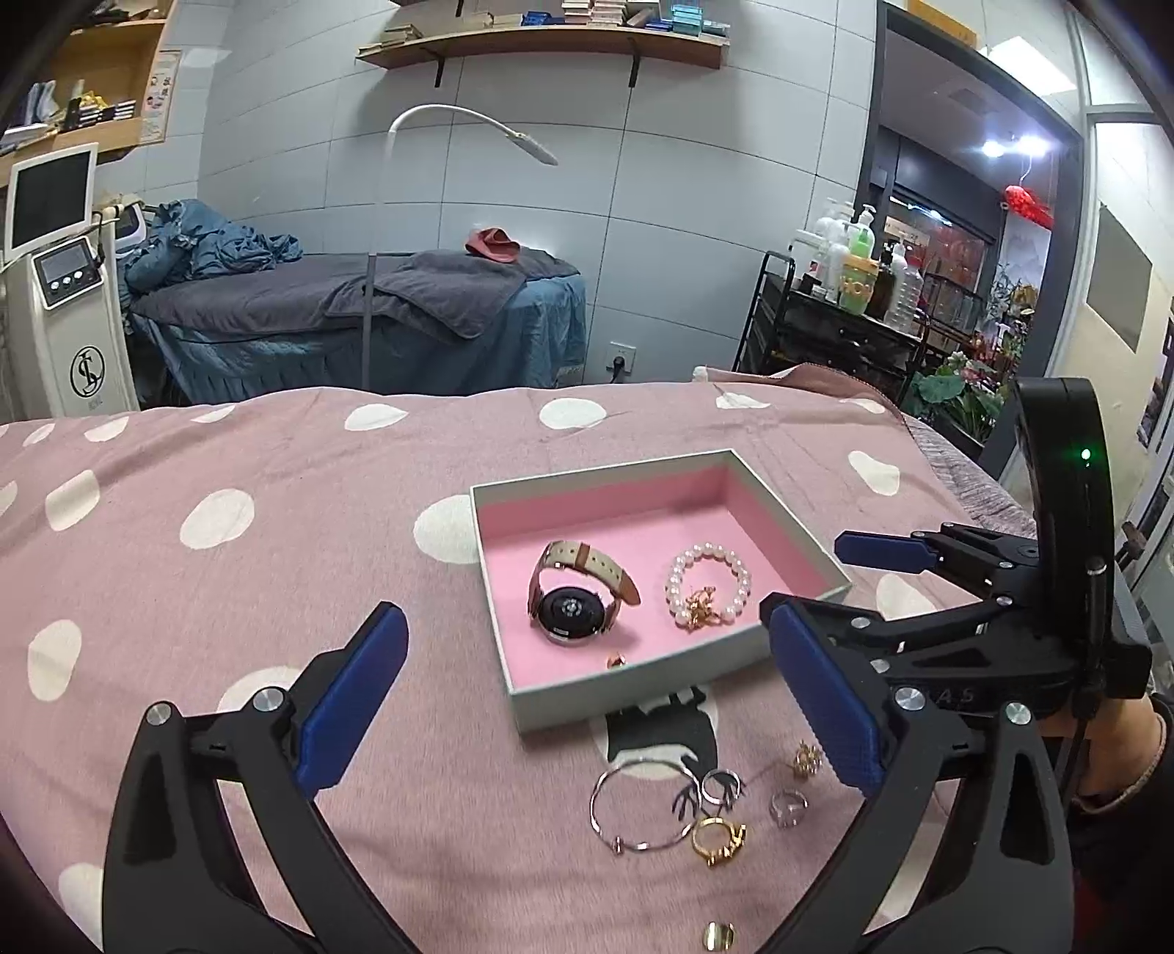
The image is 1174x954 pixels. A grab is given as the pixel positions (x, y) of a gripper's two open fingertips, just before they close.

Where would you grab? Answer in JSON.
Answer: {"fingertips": [[513, 578], [657, 600]]}

